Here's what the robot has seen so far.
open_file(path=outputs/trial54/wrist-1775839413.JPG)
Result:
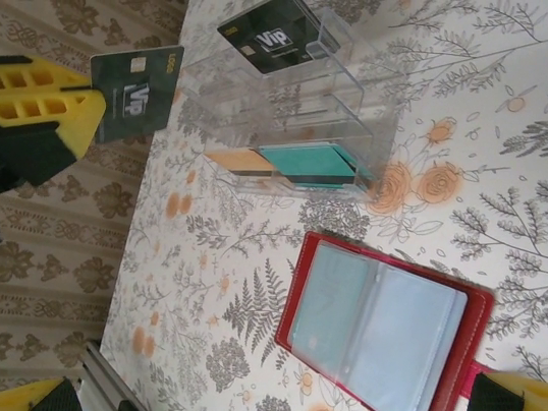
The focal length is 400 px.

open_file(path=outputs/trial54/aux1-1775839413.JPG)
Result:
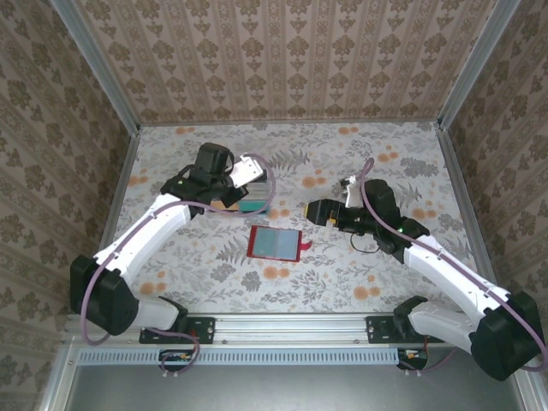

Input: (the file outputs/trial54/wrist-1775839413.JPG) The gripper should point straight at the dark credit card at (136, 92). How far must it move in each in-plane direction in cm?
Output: 8.2 cm to the left; 5.4 cm up
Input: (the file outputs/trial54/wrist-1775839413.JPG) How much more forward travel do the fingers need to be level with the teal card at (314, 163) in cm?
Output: approx. 24.4 cm
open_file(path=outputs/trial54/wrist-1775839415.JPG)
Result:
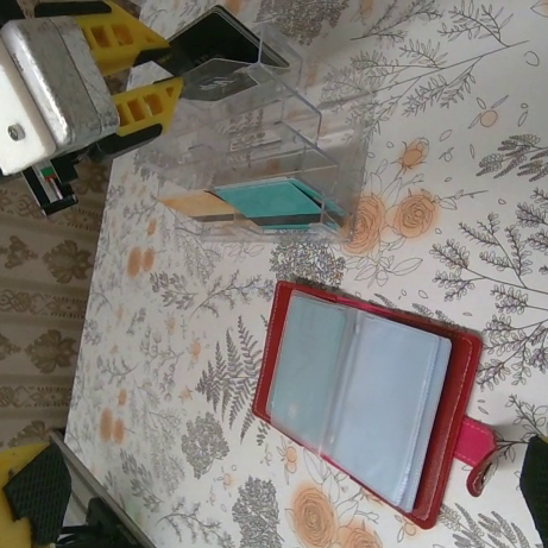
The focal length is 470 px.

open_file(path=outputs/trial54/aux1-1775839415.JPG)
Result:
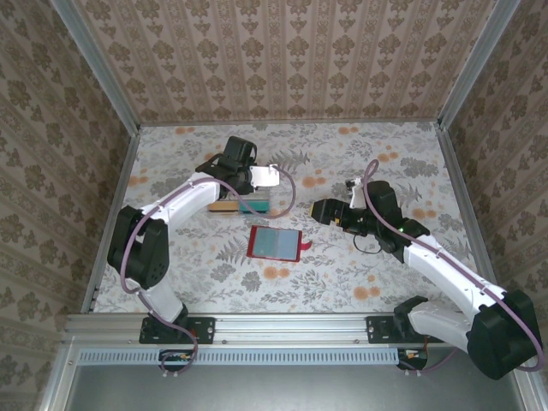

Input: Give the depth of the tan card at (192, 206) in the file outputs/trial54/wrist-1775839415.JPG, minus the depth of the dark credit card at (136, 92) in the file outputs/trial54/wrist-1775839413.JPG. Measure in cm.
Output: 16.4 cm
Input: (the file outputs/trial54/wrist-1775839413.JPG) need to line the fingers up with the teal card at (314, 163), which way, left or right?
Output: right
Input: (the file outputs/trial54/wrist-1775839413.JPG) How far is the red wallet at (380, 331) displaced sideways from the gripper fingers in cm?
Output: 7.5 cm to the right
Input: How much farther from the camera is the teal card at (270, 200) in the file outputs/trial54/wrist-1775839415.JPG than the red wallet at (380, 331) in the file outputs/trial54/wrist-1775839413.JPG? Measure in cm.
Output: 4.8 cm
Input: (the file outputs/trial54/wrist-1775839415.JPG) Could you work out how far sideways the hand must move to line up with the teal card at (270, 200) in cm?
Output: 1.4 cm to the left
